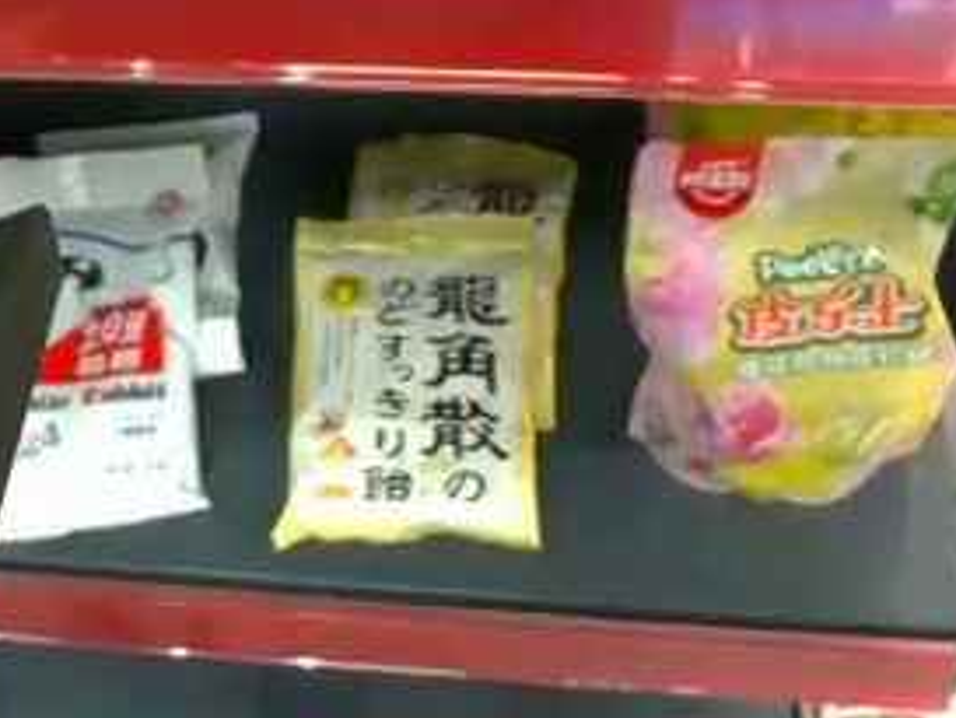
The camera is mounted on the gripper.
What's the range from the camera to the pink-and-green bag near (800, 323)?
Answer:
49.6 cm
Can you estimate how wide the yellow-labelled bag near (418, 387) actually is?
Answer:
12.4 cm
